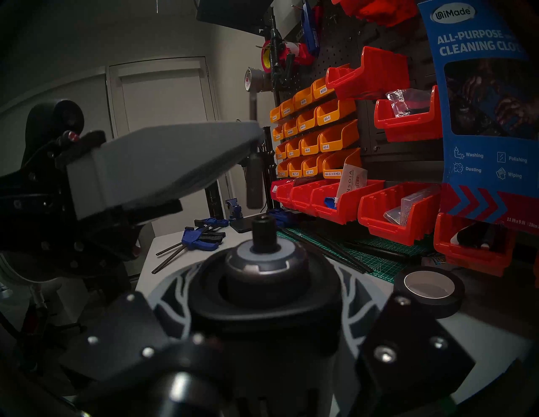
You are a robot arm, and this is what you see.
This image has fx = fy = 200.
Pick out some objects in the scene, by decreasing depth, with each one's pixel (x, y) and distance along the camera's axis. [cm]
1. orange storage bin: [281, 153]; 82.0 cm
2. orange storage bin: [277, 135]; 81.6 cm
3. orange storage bin: [292, 149]; 76.5 cm
4. orange storage bin: [290, 128]; 75.3 cm
5. orange storage bin: [287, 107]; 71.3 cm
6. orange storage bin: [311, 166]; 70.0 cm
7. orange storage bin: [307, 120]; 66.1 cm
8. orange storage bin: [304, 97]; 60.7 cm
9. orange storage bin: [332, 165]; 60.6 cm
10. orange storage bin: [338, 137]; 59.5 cm
11. red storage bin: [301, 195]; 59.3 cm
12. orange storage bin: [332, 110]; 57.3 cm
13. red storage bin: [346, 211]; 43.6 cm
14. green cutting mat: [386, 270]; 38.8 cm
15. red storage bin: [380, 72]; 33.1 cm
16. clear plastic bag: [408, 101]; 29.8 cm
17. red storage bin: [421, 220]; 29.5 cm
18. black tape roll: [440, 291]; 26.9 cm
19. red storage bin: [427, 126]; 24.9 cm

